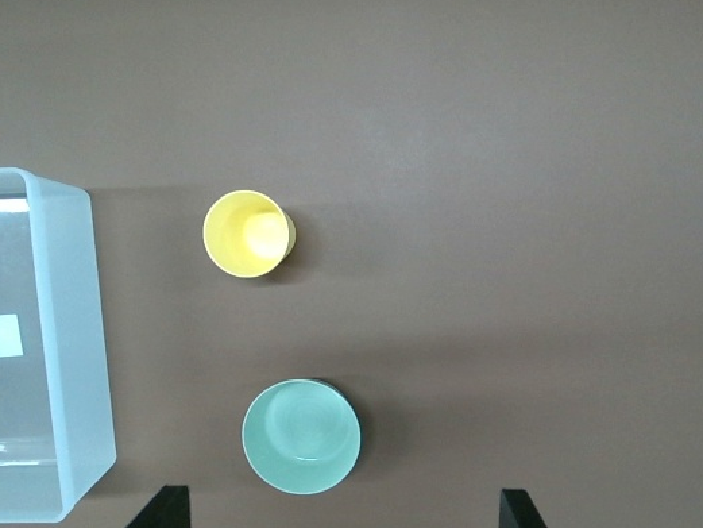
Prompt: What's the left-right and up-down distance between where the gripper is pointing and the cup? I need it in cm. A rough figure will do.
Response: left 13 and up 10

Prompt: How far do I need to slide sideways to line up with the bowl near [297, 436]? I need it in cm. A rough figure will do.
Response: left 8

